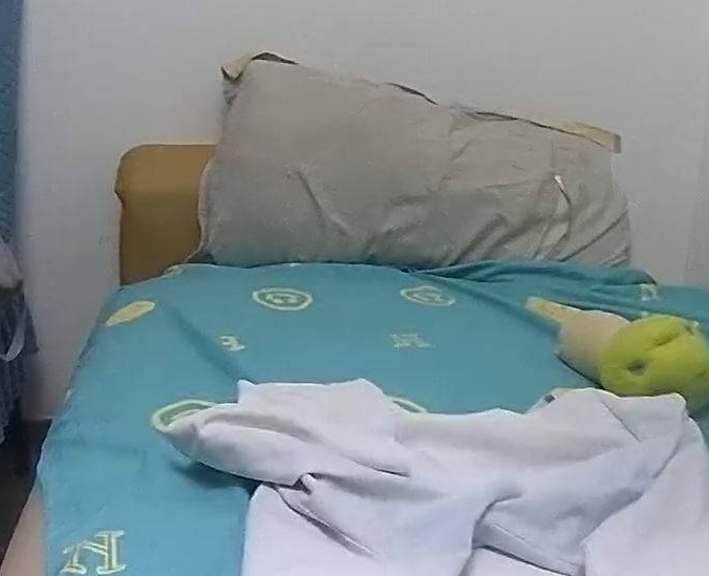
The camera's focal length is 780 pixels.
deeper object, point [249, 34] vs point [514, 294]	Point [249, 34]
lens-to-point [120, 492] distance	508 mm
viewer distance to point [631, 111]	1431 mm
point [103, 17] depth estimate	1236 mm
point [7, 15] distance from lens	1183 mm
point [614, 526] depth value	424 mm
